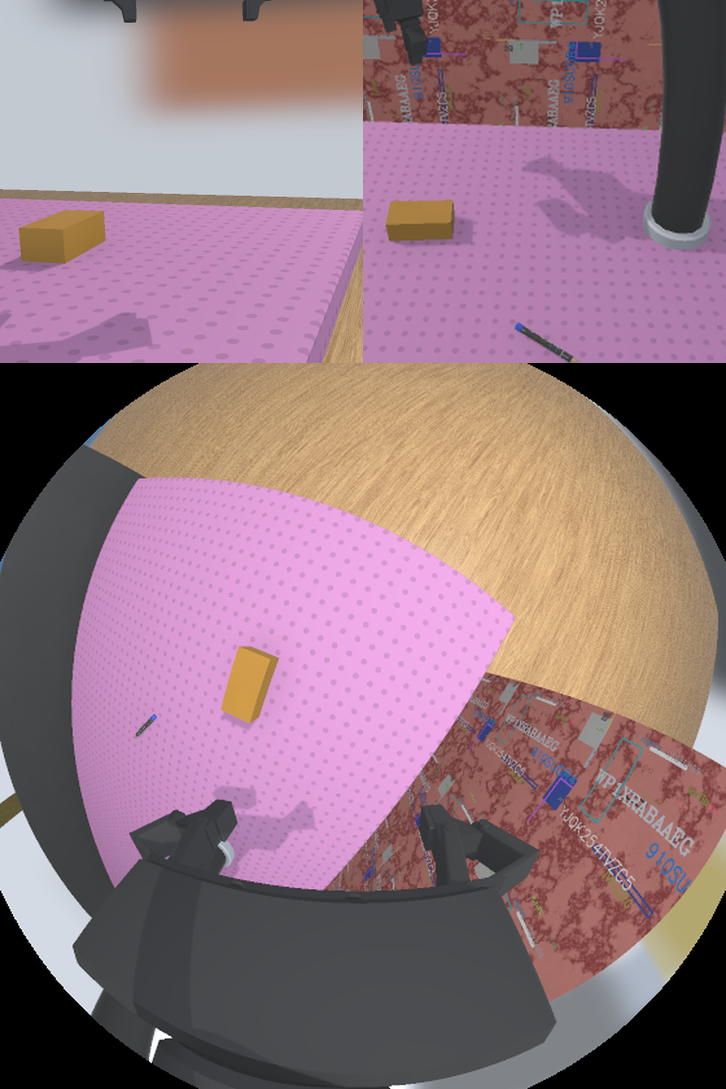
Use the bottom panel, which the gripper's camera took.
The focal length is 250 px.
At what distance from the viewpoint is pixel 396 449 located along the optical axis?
0.640 metres

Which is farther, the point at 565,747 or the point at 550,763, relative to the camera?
the point at 550,763

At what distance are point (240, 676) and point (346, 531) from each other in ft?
0.720

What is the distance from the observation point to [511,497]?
69.8 cm

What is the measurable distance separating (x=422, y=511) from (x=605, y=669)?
1.357m

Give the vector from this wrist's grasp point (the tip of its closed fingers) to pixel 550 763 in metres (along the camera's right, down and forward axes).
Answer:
(0.382, 0.027, 0.268)

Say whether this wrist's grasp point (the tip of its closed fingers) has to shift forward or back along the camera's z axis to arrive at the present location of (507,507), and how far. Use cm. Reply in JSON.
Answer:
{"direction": "forward", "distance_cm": 60.9}

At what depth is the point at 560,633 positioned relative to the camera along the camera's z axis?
911 millimetres

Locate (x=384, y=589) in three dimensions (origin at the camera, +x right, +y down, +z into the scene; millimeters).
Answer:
(25, -161, 261)

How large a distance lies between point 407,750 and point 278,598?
0.838ft

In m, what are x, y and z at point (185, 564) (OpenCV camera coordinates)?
(-0.256, -0.234, 0.239)

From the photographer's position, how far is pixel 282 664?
0.289 meters

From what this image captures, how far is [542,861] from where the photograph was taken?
0.947 ft

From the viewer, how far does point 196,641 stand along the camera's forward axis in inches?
10.88

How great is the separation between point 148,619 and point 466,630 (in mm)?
469

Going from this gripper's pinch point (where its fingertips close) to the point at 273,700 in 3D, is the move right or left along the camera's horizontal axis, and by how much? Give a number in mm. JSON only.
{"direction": "left", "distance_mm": 96}

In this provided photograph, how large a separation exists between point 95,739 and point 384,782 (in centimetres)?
63.7

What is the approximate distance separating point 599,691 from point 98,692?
2082mm

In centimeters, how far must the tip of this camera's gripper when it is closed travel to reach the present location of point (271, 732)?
23.2

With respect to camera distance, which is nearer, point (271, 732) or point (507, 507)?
point (271, 732)

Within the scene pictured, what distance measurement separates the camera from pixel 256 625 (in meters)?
0.273

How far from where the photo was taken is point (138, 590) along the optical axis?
24.4 centimetres

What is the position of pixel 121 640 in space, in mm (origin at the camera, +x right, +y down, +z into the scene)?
(-424, -151, 267)

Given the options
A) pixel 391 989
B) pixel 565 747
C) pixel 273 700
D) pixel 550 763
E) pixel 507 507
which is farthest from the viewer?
pixel 507 507

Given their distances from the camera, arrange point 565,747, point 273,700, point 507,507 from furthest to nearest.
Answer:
point 507,507, point 565,747, point 273,700

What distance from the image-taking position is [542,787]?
372 mm

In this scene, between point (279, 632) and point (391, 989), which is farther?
point (279, 632)
